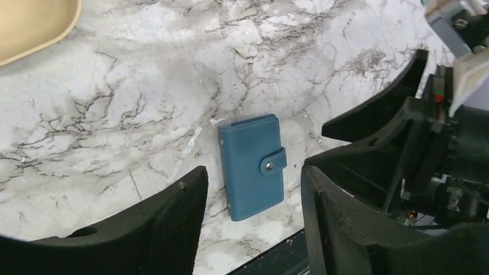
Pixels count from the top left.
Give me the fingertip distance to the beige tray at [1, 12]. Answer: It's 21.0 cm.
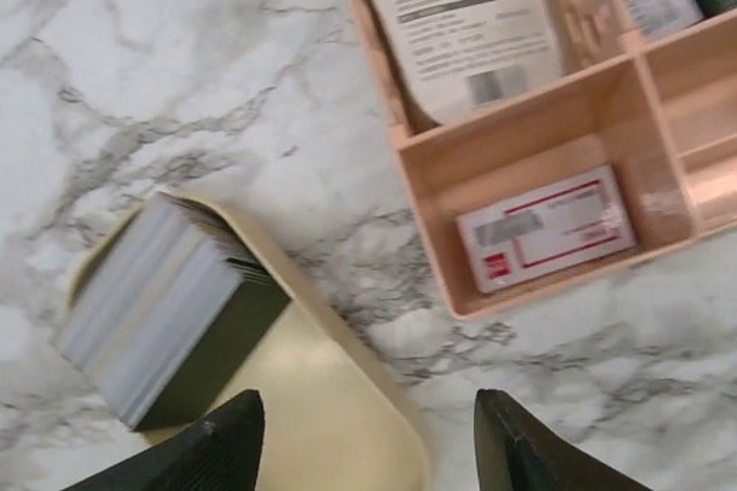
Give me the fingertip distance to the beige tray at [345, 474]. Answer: It's 16.6 cm.
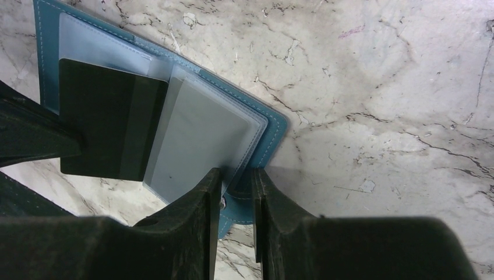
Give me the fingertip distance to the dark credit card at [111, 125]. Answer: It's 8.2 cm.
